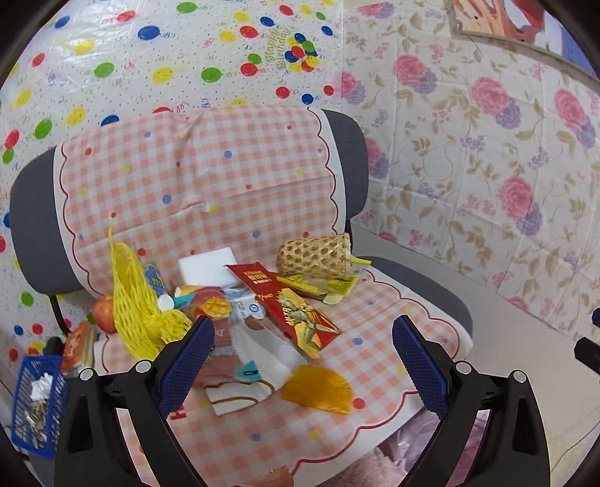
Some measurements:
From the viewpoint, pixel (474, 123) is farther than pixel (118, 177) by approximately thirteen centimetres.
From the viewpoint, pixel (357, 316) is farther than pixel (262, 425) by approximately seventeen centimetres.
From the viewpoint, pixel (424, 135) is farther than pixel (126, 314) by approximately thirty-three centimetres.
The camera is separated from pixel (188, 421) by nineteen centimetres.
